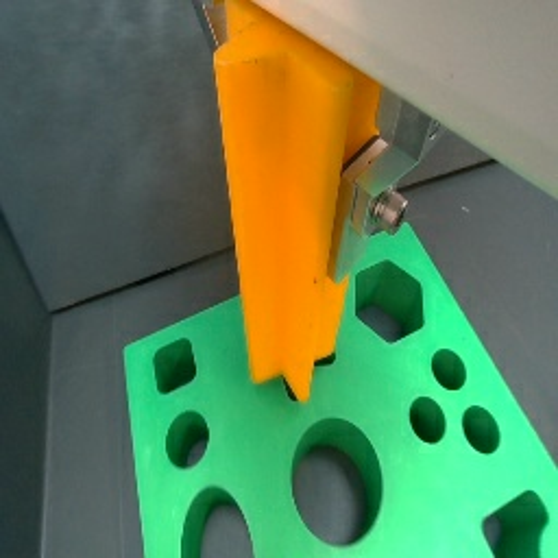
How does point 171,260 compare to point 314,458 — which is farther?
point 171,260

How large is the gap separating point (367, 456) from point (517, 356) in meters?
0.158

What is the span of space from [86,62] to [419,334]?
1.002ft

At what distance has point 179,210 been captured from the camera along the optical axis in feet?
1.024

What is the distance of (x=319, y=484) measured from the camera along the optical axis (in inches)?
9.42

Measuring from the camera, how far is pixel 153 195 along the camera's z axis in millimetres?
306

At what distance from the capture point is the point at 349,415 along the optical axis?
212 millimetres

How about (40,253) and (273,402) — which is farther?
(40,253)

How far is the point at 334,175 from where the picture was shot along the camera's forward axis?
0.104m

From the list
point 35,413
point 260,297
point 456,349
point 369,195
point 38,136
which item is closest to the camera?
point 369,195

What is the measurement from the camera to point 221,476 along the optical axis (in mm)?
200

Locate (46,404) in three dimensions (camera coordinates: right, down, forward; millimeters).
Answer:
(-182, 75, 273)

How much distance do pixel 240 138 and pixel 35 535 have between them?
0.255 meters

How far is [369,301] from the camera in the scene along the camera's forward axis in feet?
0.966

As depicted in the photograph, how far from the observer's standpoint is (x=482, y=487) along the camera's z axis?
0.192 m

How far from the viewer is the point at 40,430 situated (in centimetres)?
25.9

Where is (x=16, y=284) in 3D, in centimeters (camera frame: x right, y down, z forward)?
(-21.1, 0.2, 27.8)

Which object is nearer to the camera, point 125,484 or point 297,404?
point 297,404

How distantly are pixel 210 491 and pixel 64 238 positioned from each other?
0.212m

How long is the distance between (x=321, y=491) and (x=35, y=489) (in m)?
0.203

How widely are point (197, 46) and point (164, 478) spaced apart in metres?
0.256

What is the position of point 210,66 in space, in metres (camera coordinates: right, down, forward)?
(-0.054, -0.141, 0.297)

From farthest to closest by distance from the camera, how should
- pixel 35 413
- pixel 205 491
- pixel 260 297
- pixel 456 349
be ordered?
pixel 35 413
pixel 456 349
pixel 205 491
pixel 260 297
